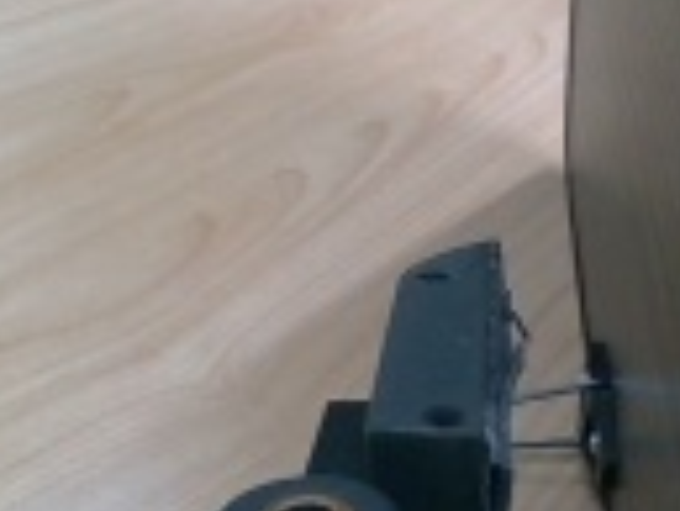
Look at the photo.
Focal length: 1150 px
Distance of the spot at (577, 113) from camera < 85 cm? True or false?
true

